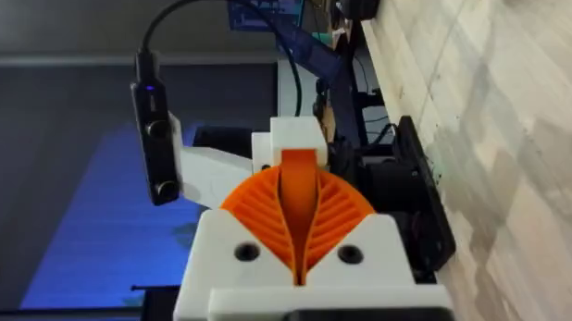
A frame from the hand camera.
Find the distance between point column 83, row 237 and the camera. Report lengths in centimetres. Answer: The distance between the lens and point column 83, row 237 is 184.9 centimetres.
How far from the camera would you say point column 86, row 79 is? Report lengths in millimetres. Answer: In camera coordinates, point column 86, row 79 has a depth of 2152 millimetres.
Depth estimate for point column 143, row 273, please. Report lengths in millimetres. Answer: Looking through the camera, point column 143, row 273 is about 1782 millimetres away.
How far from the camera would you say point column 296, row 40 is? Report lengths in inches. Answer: The range from the camera to point column 296, row 40 is 30.2 inches.
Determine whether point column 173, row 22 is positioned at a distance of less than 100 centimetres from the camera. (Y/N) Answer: N
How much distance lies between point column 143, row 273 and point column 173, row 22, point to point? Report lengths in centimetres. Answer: The actual distance between point column 143, row 273 and point column 173, row 22 is close to 139.4 centimetres.
